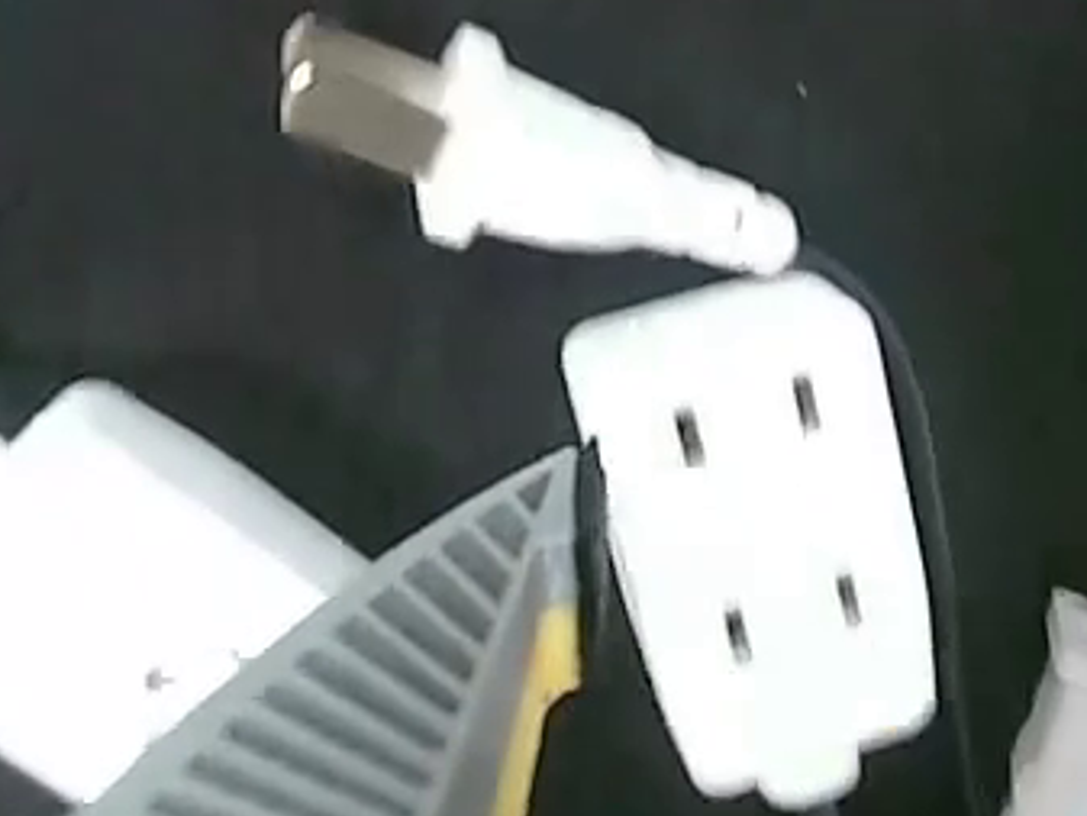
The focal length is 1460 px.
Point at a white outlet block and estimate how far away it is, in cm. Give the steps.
Location: (753, 530)
Opposite edges: (704, 287), (833, 800)
Apparent size = √((833 − 704)² + (800 − 287)²) = 529 px
Physical size ≈ 5.7 cm
Distance = focal length × physical size / apparent size = 1460 × 5.7 / 529 = 15.7 cm
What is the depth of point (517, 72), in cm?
14.8
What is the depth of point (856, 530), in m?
0.151
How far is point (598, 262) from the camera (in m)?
0.154
